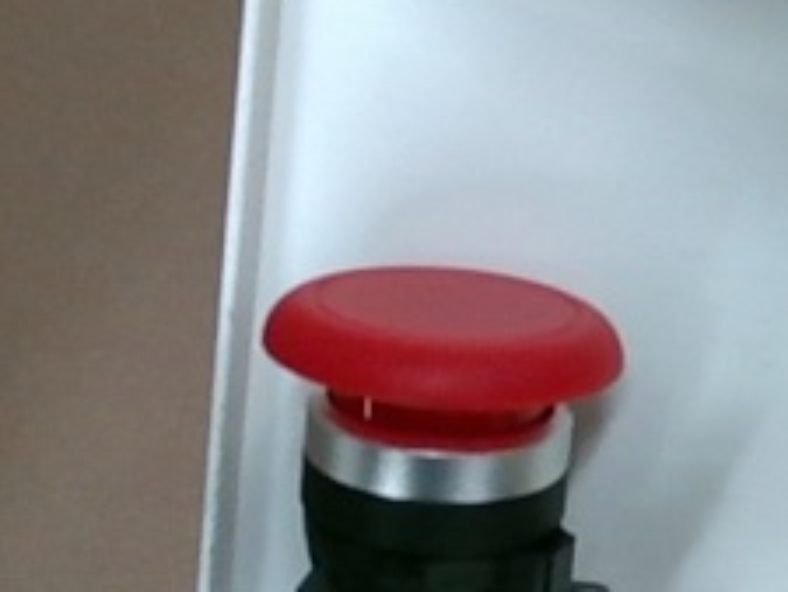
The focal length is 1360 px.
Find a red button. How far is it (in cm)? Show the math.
Location: (453, 352)
Opposite edges: (264, 335), (623, 367)
Size in pixels = sqrt((623 - 264)^2 + (367 - 335)^2) = 360 px
Real size: about 4.0 cm
Distance = focal length * real size / size in pixels = 1360 * 4.0 / 360 = 15.1 cm
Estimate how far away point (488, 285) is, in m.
0.159
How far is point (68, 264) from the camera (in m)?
0.324
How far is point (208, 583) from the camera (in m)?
0.176
